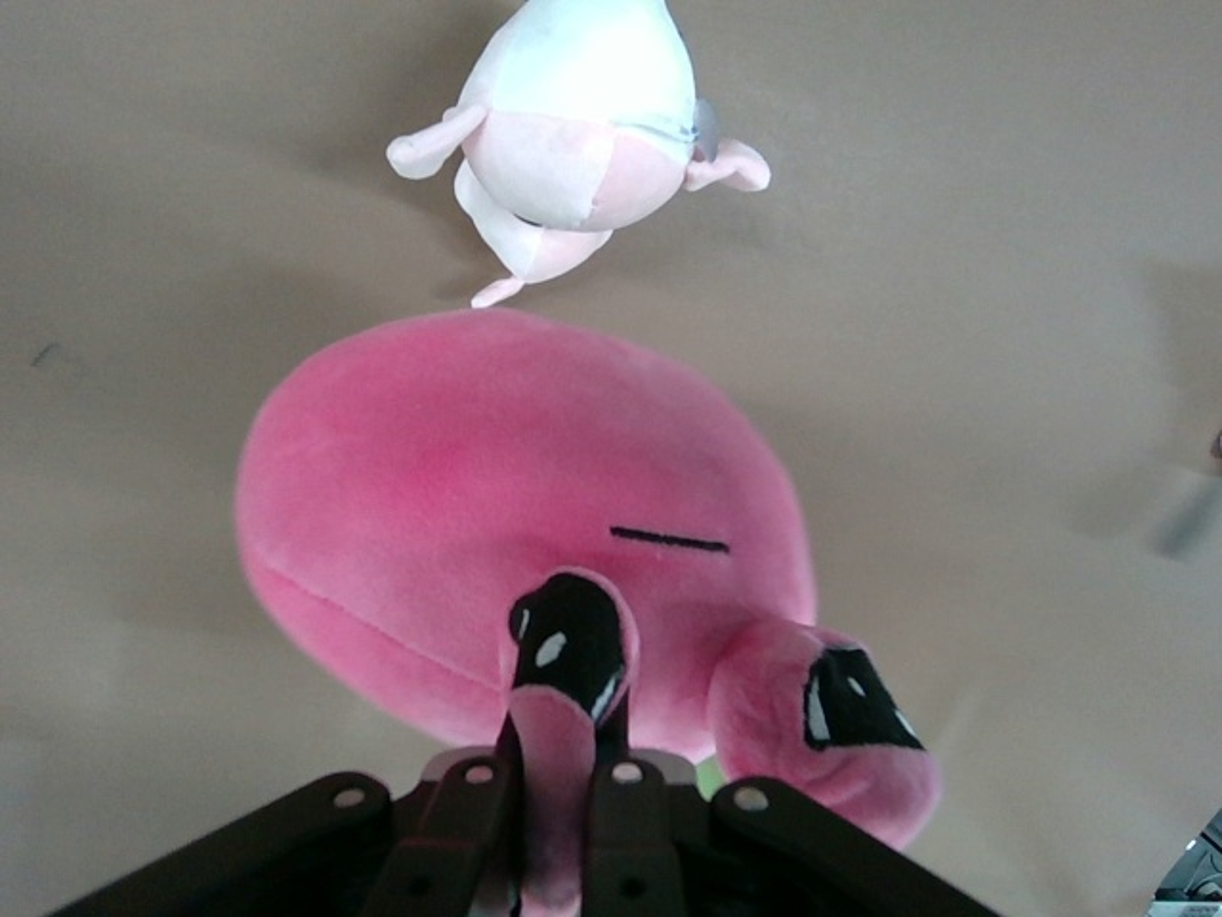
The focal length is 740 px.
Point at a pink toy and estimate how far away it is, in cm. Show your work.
Pixel: (489, 497)
Opposite edges: (446, 738), (773, 457)
Size in the image = sqrt((773 - 446)^2 + (738 - 457)^2) = 431 px
Physical size: about 11.7 cm
Distance from the camera = focal length * physical size / size in the image = 740 * 11.7 / 431 = 20.1 cm
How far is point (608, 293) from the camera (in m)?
0.484
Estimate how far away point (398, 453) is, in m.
0.187
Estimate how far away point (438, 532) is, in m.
0.183
